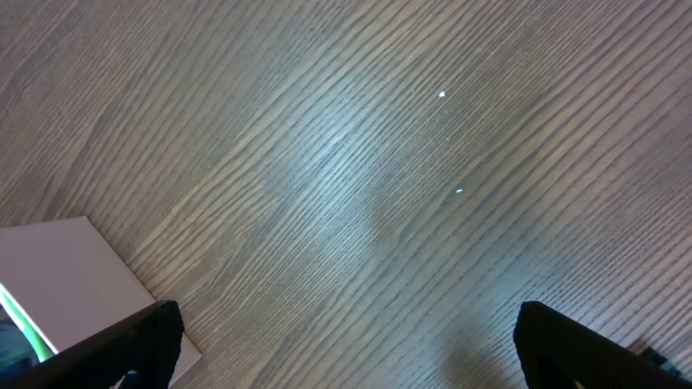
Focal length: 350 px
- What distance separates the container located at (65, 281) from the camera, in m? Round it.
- around 0.29 m
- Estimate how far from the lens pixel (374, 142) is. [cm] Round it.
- around 30 cm
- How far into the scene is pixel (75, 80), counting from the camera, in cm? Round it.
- around 35 cm
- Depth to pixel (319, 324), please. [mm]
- around 321 mm
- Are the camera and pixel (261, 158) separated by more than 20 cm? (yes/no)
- yes
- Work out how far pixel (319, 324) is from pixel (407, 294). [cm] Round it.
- around 9 cm
